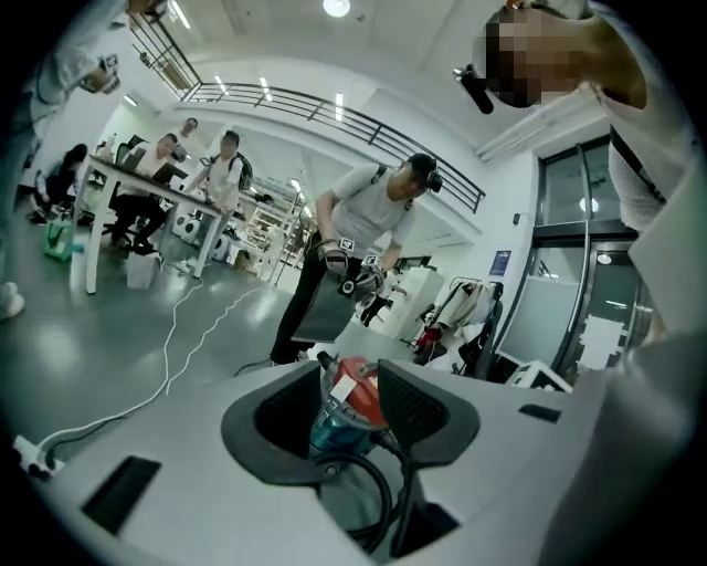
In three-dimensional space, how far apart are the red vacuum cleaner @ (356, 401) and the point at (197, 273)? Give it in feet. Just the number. 6.3
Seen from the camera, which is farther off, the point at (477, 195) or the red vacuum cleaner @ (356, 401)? point at (477, 195)
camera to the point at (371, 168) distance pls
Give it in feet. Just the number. 2.9
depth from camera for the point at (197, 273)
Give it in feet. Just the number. 4.5
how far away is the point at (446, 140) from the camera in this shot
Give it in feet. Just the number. 9.7
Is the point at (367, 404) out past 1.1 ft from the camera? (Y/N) Y.
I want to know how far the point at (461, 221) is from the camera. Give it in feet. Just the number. 10.2
